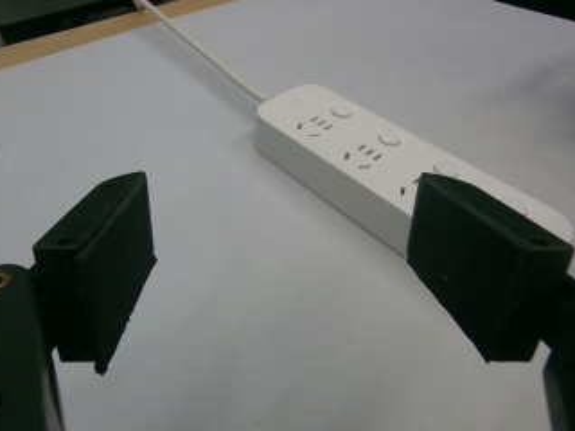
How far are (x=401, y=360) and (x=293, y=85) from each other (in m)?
0.269

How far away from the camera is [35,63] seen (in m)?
0.377

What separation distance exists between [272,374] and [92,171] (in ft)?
0.637

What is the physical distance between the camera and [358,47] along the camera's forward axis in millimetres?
440

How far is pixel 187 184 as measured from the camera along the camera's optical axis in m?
0.272

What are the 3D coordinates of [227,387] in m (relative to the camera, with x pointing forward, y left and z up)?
(0.179, 0.028, -0.080)

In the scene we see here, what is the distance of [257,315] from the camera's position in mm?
206

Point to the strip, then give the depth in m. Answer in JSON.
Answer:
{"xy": [376, 166], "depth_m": 0.251}

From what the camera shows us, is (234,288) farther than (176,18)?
No

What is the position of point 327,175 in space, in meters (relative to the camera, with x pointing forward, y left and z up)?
(0.255, -0.025, 0.026)

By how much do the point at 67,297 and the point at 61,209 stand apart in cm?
20.7

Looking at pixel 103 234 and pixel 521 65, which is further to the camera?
pixel 521 65

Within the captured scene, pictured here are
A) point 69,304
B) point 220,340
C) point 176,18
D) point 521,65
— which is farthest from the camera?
point 176,18

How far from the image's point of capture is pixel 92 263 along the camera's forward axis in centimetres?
7.2

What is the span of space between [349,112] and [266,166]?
7.1cm

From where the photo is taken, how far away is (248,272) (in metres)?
0.224

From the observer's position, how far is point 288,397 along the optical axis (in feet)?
0.585

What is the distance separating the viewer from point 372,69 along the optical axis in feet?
1.332
